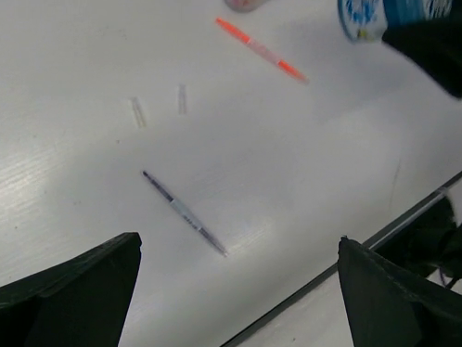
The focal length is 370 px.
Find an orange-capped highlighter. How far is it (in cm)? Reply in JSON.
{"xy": [254, 45], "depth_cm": 45.7}
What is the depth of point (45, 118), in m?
0.36
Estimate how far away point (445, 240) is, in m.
0.54
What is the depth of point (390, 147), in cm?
57.6
